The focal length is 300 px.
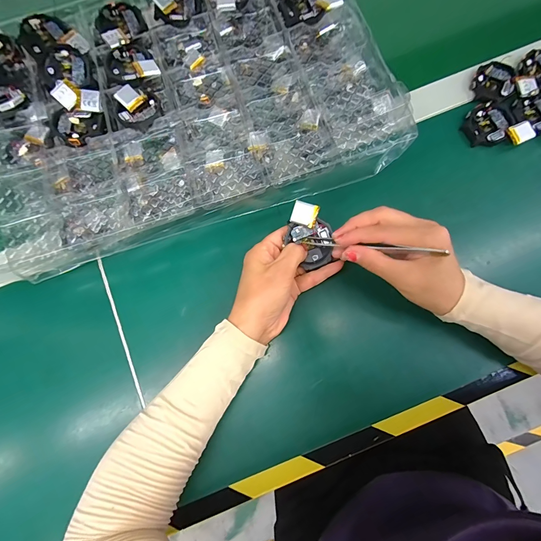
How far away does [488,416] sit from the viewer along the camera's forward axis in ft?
3.176

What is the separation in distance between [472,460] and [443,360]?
0.771ft

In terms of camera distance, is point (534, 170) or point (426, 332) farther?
point (534, 170)

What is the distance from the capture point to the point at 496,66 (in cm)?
36.3

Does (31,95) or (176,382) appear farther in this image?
(31,95)

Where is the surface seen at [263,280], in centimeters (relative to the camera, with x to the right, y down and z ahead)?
(-0.6, 1.0, 26.1)

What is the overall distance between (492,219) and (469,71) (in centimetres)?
18.4

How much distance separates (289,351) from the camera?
308 mm

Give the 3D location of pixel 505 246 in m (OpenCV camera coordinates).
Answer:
(0.254, -0.025, 0.322)

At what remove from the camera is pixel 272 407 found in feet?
0.963

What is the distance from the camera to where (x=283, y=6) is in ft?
1.145

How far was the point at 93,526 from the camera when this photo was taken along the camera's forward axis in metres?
0.211

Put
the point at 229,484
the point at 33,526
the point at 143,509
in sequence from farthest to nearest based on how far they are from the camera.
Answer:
the point at 33,526 > the point at 229,484 > the point at 143,509

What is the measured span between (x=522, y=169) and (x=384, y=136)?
0.179 meters

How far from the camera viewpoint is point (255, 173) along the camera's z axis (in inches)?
11.90

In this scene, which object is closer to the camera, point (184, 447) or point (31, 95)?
point (184, 447)

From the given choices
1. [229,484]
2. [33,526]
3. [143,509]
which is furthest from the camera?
[33,526]

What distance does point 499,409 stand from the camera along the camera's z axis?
952 millimetres

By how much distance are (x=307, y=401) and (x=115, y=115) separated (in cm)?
36.3

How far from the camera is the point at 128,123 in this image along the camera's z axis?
333 mm

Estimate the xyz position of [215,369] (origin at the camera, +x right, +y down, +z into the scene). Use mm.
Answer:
(-47, 85, 253)

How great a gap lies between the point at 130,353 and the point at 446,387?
1.061ft

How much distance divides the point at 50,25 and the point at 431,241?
0.471m
